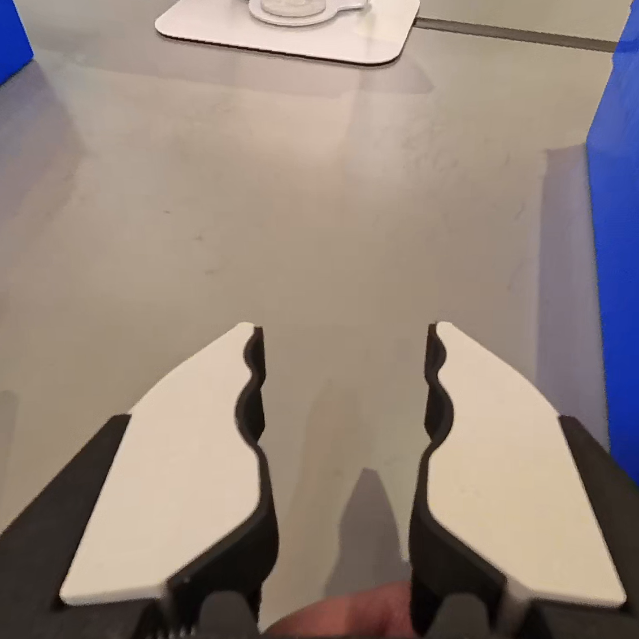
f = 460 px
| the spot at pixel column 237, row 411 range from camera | 9.2 centimetres |
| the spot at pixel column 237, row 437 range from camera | 8.4 centimetres |
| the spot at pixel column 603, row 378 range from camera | 20.2 centimetres |
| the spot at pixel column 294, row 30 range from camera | 44.1 centimetres |
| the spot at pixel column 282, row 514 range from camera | 16.8 centimetres |
